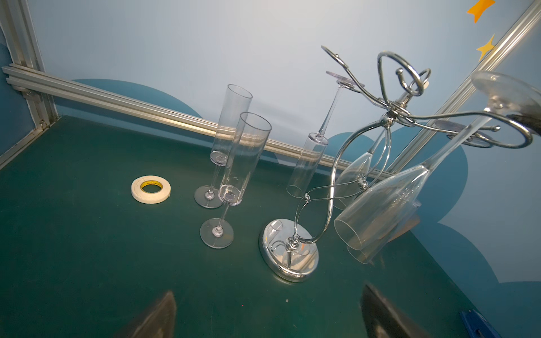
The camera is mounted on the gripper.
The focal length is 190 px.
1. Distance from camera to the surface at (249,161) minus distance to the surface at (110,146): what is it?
Approx. -0.166 metres.
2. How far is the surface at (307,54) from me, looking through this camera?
Approx. 0.510 metres.
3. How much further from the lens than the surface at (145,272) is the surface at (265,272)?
Approx. 0.076 metres.
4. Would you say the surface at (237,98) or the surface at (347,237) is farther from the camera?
The surface at (237,98).
